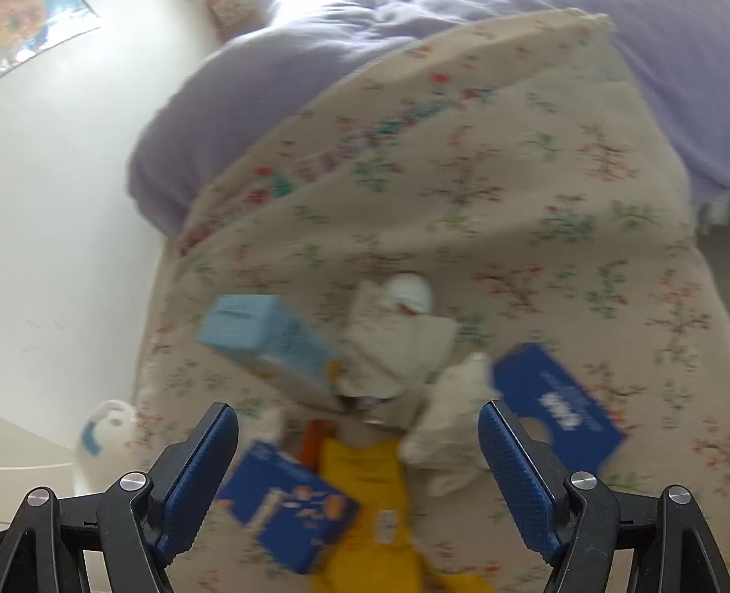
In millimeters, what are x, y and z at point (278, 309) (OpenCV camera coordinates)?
(-47, 7, 189)

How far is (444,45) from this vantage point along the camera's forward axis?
0.209 metres

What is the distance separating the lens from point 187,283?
354mm

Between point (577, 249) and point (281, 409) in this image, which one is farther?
point (281, 409)

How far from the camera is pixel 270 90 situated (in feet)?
0.772

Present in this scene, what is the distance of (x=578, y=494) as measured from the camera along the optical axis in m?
0.060

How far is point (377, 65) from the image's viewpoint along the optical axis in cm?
21.6

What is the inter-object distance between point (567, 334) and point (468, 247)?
0.323ft

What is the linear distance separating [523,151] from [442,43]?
102mm

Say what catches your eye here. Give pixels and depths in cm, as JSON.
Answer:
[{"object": "yellow plastic wrapper", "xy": [373, 510], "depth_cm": 20.3}]

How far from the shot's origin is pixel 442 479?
0.209 m

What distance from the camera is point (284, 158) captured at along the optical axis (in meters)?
0.245

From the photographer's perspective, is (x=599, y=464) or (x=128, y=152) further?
(x=128, y=152)

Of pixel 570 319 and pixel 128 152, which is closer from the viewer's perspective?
pixel 570 319

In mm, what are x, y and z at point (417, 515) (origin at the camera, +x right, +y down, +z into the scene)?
(36, 147, 203)

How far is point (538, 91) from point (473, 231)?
132 mm

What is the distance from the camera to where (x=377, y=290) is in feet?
0.871

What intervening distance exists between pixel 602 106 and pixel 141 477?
35.4cm
